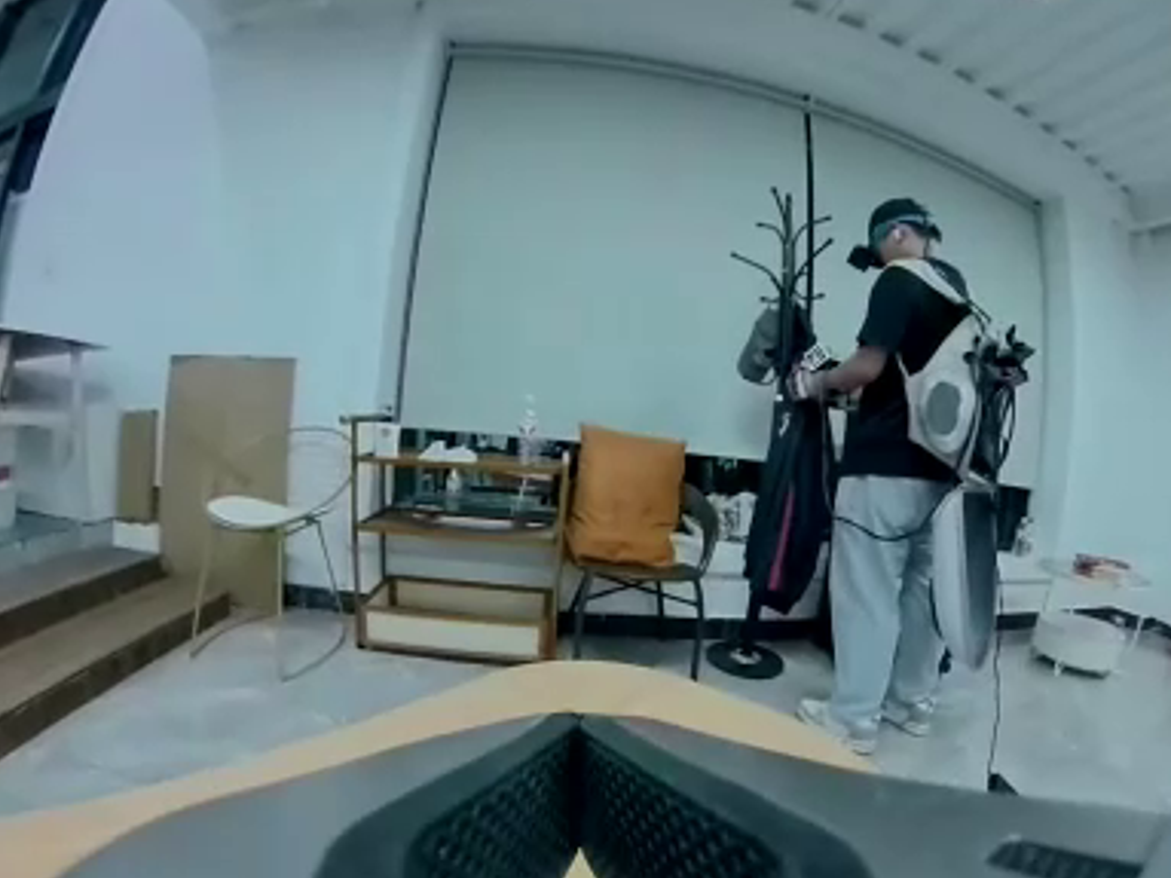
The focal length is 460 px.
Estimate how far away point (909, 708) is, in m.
1.140
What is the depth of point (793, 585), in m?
1.458
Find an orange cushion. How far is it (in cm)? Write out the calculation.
Position in the image: (625, 512)
Endpoints: (576, 492), (679, 503)
Apparent size = √((679 - 576)² + (503 - 492)²) = 104 px
Physical size ≈ 36.3 cm
Depth = focal length × physical size / apparent size = 460 × 36.3 / 104 = 160.6 cm
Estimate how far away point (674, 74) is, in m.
1.693
